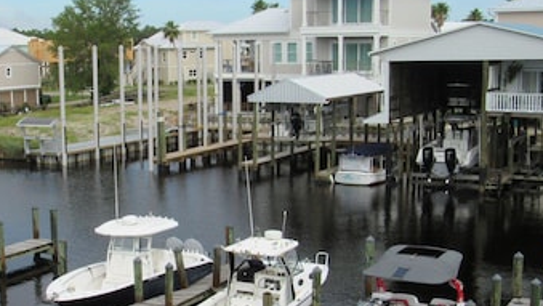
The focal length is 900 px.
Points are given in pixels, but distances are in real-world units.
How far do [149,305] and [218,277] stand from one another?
3.25 m

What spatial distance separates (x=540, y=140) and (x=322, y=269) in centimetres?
3579

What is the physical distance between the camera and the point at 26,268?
34.1 m

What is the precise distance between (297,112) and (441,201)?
18394 millimetres

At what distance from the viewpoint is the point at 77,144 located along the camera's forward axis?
65404 mm

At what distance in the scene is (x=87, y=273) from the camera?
1129 inches

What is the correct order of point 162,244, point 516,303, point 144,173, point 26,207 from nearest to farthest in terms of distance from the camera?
1. point 516,303
2. point 162,244
3. point 26,207
4. point 144,173

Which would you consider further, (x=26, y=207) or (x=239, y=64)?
(x=239, y=64)

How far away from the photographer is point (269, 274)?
26894mm

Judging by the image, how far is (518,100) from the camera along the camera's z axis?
49.0 metres

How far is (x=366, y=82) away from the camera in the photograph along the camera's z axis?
62.3m

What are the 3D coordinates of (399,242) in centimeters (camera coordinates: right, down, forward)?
(536, 379, 3848)

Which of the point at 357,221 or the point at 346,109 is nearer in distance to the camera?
the point at 357,221

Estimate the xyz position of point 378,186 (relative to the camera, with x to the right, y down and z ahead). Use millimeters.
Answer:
(6021, 1919, 51684)

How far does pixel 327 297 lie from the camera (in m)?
30.2

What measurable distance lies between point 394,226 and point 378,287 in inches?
572

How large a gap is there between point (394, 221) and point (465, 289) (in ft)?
36.9

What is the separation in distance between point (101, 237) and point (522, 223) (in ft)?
62.6

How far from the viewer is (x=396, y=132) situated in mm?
61699

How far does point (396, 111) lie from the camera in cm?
5224

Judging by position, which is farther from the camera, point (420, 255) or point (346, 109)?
point (346, 109)

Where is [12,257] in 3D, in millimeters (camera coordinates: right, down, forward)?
(-9655, 3871, 32657)

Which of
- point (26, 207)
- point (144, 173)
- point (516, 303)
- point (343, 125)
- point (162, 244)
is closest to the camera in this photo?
point (516, 303)
